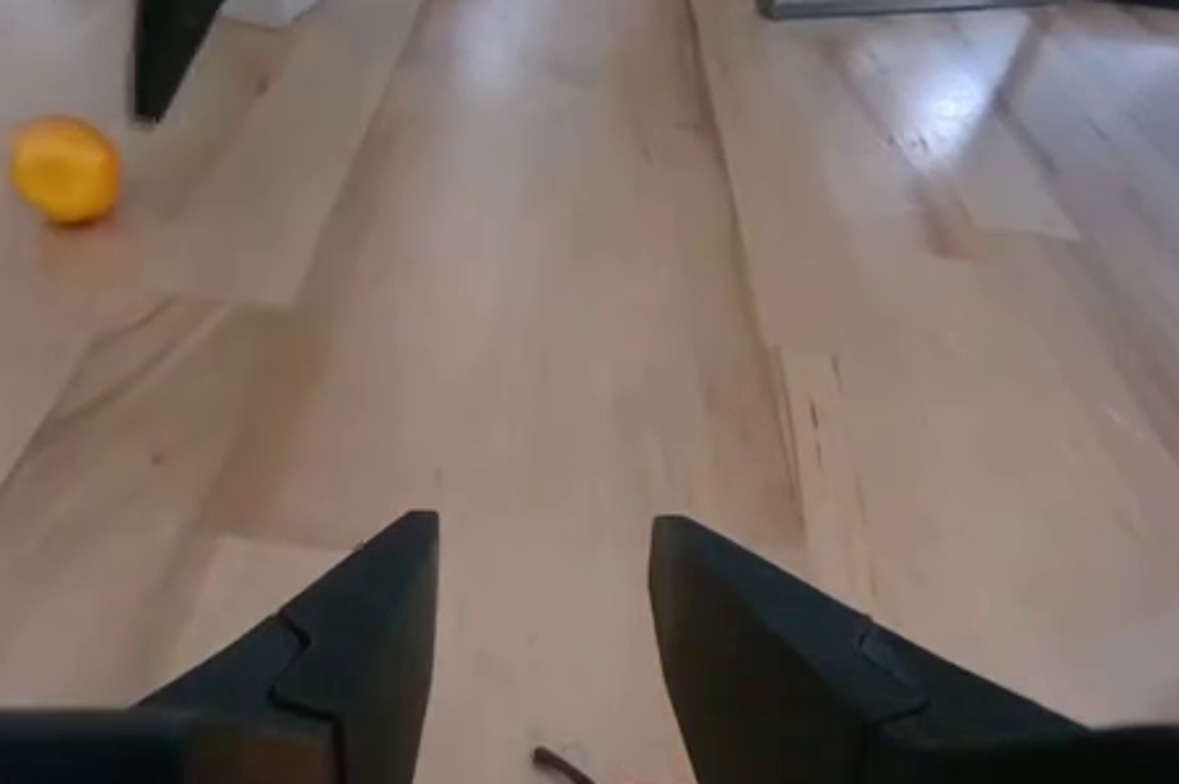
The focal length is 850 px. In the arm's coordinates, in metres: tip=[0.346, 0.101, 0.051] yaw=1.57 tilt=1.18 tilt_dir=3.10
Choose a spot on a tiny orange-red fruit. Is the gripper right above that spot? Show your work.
Tiny orange-red fruit: at (63, 159)
Spot straight below the gripper: (507, 768)
Offset right in the picture ≈ -0.129 m
Offset up in the picture ≈ 0.160 m
Picture right, in the arm's axes = (cos(yaw), sin(yaw)) = (cos(1.57), sin(1.57)) = (0.001, 1.000)
Picture up, in the arm's axes = (-sin(yaw), cos(yaw)) = (-1.000, 0.001)
Move = offset right × picture right + offset up × picture up = -0.129 × (0.001, 1.000) + 0.160 × (-1.000, 0.001) = (-0.160, -0.129) m
Goal = tip + move = (0.346, 0.101) + (-0.160, -0.129) = (0.186, -0.028) m
Length of the move = √((-0.160)² + (-0.129)²) = 0.206 m
Lined up (within 0.02 m)? 0.206 ≥ 0.02, so no
